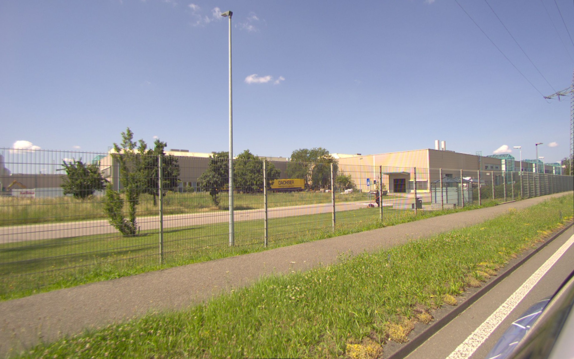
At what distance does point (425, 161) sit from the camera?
7178 centimetres

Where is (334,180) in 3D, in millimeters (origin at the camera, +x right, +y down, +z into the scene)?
(1551, 130, 8937)

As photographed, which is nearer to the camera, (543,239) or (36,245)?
(543,239)

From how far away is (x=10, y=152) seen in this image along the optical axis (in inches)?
170

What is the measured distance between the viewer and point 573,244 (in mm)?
6630

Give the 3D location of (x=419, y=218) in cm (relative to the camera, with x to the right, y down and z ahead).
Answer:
(511, 153, 1111)

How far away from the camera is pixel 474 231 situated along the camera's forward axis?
7347 millimetres

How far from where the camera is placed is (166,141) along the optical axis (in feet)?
108

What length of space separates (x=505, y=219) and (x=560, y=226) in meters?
1.28

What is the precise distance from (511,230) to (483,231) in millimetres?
948

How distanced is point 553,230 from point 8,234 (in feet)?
78.1

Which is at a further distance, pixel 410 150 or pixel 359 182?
pixel 410 150

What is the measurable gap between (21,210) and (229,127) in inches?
881

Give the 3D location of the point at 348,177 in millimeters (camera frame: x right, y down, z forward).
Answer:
(2062, 44, 9320)

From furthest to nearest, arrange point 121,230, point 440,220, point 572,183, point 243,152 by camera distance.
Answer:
point 243,152 > point 572,183 > point 121,230 > point 440,220

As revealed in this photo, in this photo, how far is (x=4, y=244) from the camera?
12.3m

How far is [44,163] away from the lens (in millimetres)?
4618

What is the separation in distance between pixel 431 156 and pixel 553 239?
233 ft

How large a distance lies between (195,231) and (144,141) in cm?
461

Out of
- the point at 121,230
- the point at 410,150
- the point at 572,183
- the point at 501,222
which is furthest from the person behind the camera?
the point at 410,150

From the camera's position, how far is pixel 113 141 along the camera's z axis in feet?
41.3

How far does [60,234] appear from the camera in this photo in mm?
16355
